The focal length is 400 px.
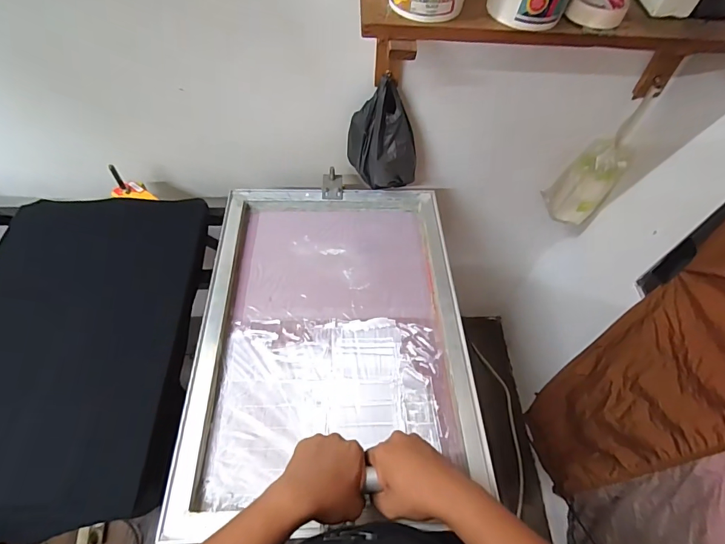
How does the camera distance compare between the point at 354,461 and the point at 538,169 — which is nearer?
the point at 354,461

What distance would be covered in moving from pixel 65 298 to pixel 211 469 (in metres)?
0.430

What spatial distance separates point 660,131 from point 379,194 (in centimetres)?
60.6

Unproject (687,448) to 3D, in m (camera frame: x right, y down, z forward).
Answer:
(0.597, 0.324, 0.740)

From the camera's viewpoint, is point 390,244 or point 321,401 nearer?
point 321,401

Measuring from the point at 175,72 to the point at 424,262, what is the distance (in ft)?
2.338

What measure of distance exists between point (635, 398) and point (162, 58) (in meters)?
1.282

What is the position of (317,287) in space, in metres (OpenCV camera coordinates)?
(-0.089, 0.031, 0.797)

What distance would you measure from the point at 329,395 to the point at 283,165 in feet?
2.258

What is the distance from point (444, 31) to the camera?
58.0cm

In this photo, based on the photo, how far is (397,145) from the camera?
859 millimetres

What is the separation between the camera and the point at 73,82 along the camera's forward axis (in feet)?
2.967

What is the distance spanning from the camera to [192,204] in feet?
2.918

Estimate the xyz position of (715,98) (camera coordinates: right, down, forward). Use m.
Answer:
(0.635, -0.313, 0.728)

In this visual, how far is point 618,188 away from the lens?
38.32 inches

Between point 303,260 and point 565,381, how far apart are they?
828 mm

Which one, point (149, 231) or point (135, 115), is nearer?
point (149, 231)

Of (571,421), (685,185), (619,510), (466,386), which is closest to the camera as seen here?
(466,386)

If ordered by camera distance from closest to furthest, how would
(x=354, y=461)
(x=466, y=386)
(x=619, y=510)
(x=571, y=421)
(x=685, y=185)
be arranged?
1. (x=354, y=461)
2. (x=466, y=386)
3. (x=685, y=185)
4. (x=619, y=510)
5. (x=571, y=421)

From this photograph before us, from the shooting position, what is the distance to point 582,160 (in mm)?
1005

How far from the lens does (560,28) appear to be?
0.582 metres

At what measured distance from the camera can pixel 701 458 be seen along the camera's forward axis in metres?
0.715

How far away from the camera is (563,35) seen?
22.91 inches
